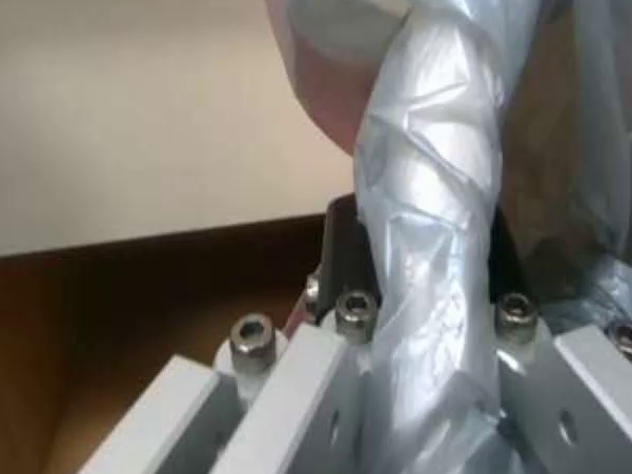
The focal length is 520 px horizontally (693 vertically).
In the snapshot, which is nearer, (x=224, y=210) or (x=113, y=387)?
(x=224, y=210)

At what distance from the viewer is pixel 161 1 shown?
272 millimetres

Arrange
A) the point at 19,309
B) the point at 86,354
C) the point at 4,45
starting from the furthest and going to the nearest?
the point at 86,354
the point at 19,309
the point at 4,45

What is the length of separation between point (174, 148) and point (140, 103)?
0.027 meters

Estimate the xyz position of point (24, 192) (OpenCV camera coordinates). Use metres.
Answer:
(-0.167, -0.020, 0.309)

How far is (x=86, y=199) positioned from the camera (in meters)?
0.315

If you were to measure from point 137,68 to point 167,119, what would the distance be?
0.088 ft

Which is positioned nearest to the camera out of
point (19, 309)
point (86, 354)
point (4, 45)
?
point (4, 45)

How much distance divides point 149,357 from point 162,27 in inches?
14.96

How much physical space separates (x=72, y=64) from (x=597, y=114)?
25.9 centimetres

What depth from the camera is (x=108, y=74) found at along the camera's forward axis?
286mm

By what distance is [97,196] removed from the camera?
1.033 feet

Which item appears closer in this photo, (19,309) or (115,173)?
(115,173)

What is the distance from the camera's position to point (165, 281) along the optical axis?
684mm

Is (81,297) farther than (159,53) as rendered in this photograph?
Yes

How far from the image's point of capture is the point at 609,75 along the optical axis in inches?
5.21

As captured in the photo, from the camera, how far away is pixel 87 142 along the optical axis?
11.85 inches

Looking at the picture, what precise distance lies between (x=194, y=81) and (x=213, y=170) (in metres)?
0.044

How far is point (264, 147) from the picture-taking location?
1.046 feet

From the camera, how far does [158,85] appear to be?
0.293 meters

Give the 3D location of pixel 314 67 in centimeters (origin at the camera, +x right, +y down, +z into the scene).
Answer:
(0.0, -3.4, 13.4)

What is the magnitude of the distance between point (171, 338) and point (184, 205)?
317mm

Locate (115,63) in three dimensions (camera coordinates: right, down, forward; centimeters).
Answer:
(-10.9, -7.1, 28.4)
